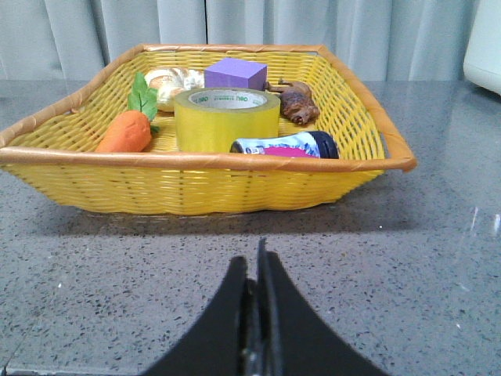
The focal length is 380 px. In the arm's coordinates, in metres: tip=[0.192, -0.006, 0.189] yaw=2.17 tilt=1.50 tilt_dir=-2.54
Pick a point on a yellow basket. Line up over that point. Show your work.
Yellow basket: at (203, 185)
Going straight down, the gripper lands: below the picture
Error right in the picture ≈ -0.036 m
Error up in the picture ≈ 0.143 m
Picture right, in the arm's axes = (cos(yaw), sin(yaw)) = (cos(2.17), sin(2.17)) = (-0.564, 0.826)
Picture up, in the arm's axes = (-sin(yaw), cos(yaw)) = (-0.826, -0.564)
Move = error right × picture right + error up × picture up = -0.036 × (-0.564, 0.826) + 0.143 × (-0.826, -0.564) = (-0.098, -0.110) m
New position = tip + move = (0.192, -0.006) + (-0.098, -0.110) = (0.094, -0.116) m
Length of the move = √((-0.098)² + (-0.110)²) = 0.147 m
Lined up to begin with (within 0.02 m)? 0.147 ≥ 0.02, so no
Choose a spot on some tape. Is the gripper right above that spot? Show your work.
Tape: at (225, 118)
Going straight down, the gripper lands: below the picture
Error right in the picture ≈ -0.026 m
Error up in the picture ≈ 0.256 m
Picture right, in the arm's axes = (cos(yaw), sin(yaw)) = (cos(2.17), sin(2.17)) = (-0.564, 0.826)
Picture up, in the arm's axes = (-sin(yaw), cos(yaw)) = (-0.826, -0.564)
Move = error right × picture right + error up × picture up = -0.026 × (-0.564, 0.826) + 0.256 × (-0.826, -0.564) = (-0.197, -0.166) m
New position = tip + move = (0.192, -0.006) + (-0.197, -0.166) = (-0.005, -0.172) m
Length of the move = √((-0.197)² + (-0.166)²) = 0.258 m
Lined up (within 0.02 m)? 0.258 ≥ 0.02, so no
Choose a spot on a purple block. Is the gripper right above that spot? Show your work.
Purple block: at (235, 73)
Going straight down, the gripper lands: below the picture
Error right in the picture ≈ -0.020 m
Error up in the picture ≈ 0.377 m
Picture right, in the arm's axes = (cos(yaw), sin(yaw)) = (cos(2.17), sin(2.17)) = (-0.564, 0.826)
Picture up, in the arm's axes = (-sin(yaw), cos(yaw)) = (-0.826, -0.564)
Move = error right × picture right + error up × picture up = -0.020 × (-0.564, 0.826) + 0.377 × (-0.826, -0.564) = (-0.300, -0.229) m
New position = tip + move = (0.192, -0.006) + (-0.300, -0.229) = (-0.108, -0.235) m
Length of the move = √((-0.300)² + (-0.229)²) = 0.377 m
Lined up (within 0.02 m)? 0.377 ≥ 0.02, so no
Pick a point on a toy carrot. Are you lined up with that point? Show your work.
Toy carrot: at (125, 131)
Going straight down, the gripper lands: below the picture
Error right in the picture ≈ -0.123 m
Error up in the picture ≈ 0.262 m
Picture right, in the arm's axes = (cos(yaw), sin(yaw)) = (cos(2.17), sin(2.17)) = (-0.564, 0.826)
Picture up, in the arm's axes = (-sin(yaw), cos(yaw)) = (-0.826, -0.564)
Move = error right × picture right + error up × picture up = -0.123 × (-0.564, 0.826) + 0.262 × (-0.826, -0.564) = (-0.147, -0.249) m
New position = tip + move = (0.192, -0.006) + (-0.147, -0.249) = (0.045, -0.255) m
Length of the move = √((-0.147)² + (-0.249)²) = 0.289 m
Lined up (within 0.02 m)? 0.289 ≥ 0.02, so no
